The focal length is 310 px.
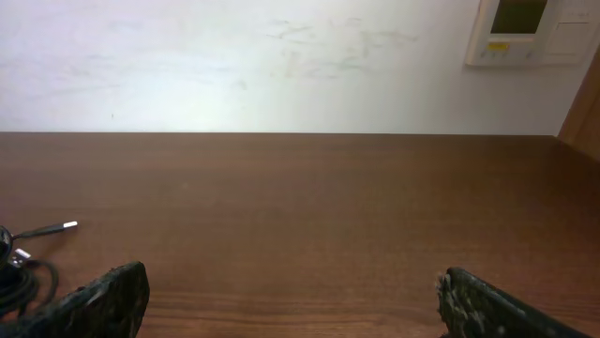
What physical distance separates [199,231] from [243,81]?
322mm

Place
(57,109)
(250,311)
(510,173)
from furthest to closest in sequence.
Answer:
(57,109) > (510,173) > (250,311)

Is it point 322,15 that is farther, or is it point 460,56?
point 460,56

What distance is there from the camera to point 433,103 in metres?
0.603

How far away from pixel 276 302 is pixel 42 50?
61.3cm

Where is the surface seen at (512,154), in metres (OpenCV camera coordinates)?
(0.395, -0.026, 0.554)

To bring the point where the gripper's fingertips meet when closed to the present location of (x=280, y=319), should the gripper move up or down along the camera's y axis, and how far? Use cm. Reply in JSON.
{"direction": "down", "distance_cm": 9.7}

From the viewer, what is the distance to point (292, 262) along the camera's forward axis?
1.053ft

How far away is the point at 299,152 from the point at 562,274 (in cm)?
38.3

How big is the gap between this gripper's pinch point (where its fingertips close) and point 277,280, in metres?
0.221

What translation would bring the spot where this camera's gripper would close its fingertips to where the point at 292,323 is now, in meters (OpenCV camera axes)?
(-0.004, 0.099, 0.167)

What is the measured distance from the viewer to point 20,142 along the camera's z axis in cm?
56.8

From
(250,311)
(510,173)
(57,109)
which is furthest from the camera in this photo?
(57,109)

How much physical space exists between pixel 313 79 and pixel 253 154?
0.184 metres

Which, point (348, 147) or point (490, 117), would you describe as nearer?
point (348, 147)

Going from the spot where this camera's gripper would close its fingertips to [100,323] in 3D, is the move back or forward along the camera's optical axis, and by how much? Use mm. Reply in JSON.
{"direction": "back", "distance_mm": 21}

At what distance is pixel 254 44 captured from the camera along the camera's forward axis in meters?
0.544

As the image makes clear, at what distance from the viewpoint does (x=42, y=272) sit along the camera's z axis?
0.996 feet

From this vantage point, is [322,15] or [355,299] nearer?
[355,299]

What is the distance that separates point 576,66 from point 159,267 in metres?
0.770

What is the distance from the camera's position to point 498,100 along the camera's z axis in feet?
1.971

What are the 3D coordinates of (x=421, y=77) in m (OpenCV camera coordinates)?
(0.236, -0.173, 0.577)

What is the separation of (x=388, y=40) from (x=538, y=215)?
0.360 metres

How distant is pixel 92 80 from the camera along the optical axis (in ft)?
1.871

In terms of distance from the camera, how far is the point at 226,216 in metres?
0.386

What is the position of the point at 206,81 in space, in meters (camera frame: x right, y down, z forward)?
(-0.171, -0.165, 0.574)

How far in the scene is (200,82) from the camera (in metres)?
0.575
